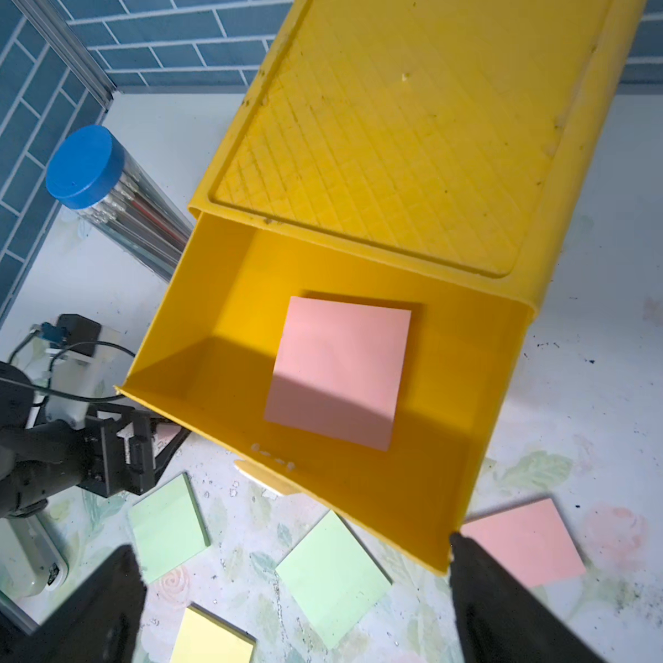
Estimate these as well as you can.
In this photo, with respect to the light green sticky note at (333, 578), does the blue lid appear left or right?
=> left
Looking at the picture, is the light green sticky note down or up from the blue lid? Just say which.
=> down
